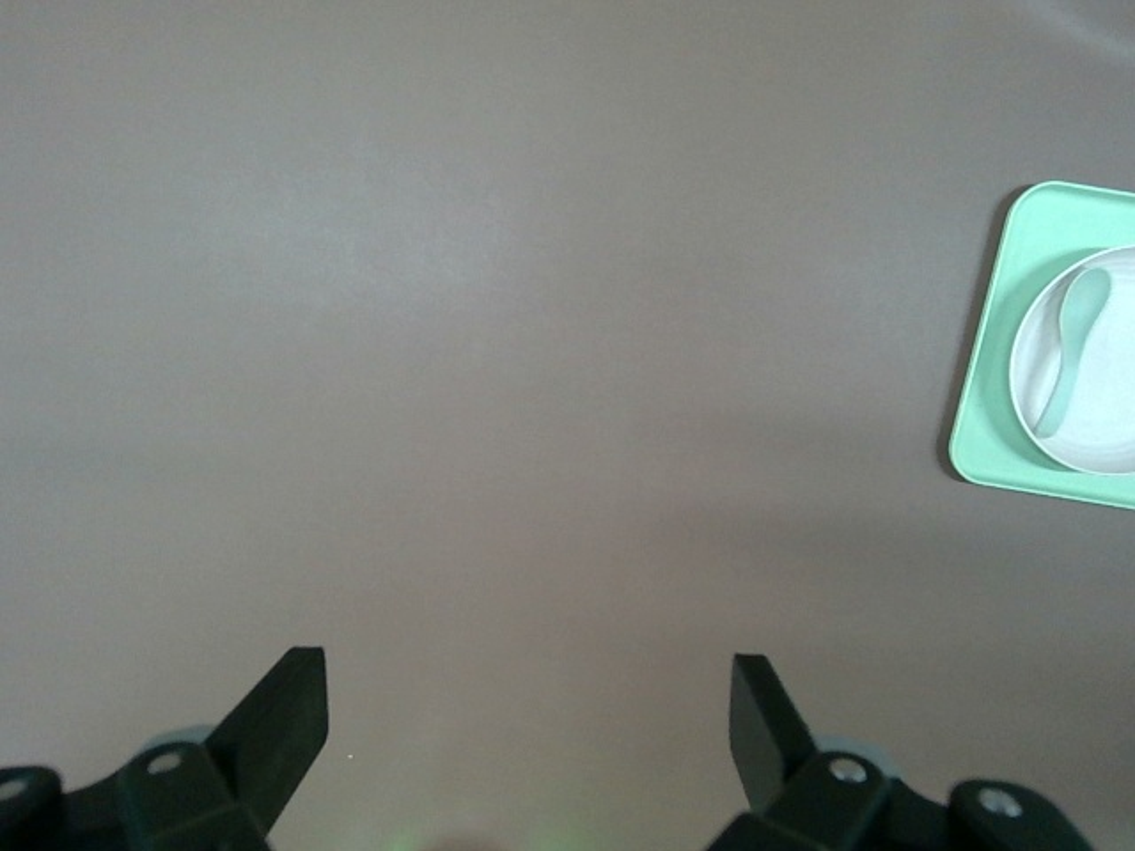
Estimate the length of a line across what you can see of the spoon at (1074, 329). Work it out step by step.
Actual size: about 14.7 cm
Edge pixels: (1036, 434), (1097, 268)
Apparent size = sqrt((1097 - 1036)^2 + (434 - 268)^2) = 177 px
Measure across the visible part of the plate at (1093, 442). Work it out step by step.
Actual size: about 17.5 cm
Edge pixels: (1072, 266), (1072, 468)
Apparent size = 468 - 266 = 202 px
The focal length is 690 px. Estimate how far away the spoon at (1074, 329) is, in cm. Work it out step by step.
Distance = focal length * actual size / apparent size = 690 * 14.7 / 177 = 57.3 cm
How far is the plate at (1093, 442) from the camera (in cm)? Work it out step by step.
Distance = focal length * actual size / apparent size = 690 * 17.5 / 202 = 59.8 cm
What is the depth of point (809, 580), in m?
0.64
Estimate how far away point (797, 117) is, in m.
0.58
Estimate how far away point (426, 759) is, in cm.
67.7
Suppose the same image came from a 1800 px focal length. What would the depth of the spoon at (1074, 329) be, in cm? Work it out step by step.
Distance = focal length * actual size / apparent size = 1800 * 14.7 / 177 = 149.5 cm
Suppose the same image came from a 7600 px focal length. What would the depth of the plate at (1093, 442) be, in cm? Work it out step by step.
Distance = focal length * actual size / apparent size = 7600 * 17.5 / 202 = 658.4 cm
